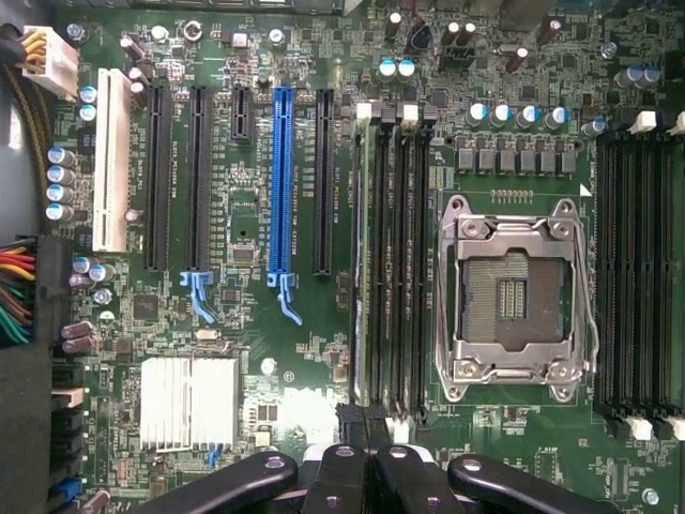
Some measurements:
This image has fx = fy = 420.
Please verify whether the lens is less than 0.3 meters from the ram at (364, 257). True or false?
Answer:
True
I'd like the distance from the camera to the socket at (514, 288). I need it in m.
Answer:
0.212
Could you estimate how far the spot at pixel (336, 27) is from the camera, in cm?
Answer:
21.5
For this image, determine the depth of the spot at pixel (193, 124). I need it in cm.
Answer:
20.3
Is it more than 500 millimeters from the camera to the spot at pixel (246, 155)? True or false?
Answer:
False
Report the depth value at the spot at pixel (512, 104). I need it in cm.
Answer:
21.7
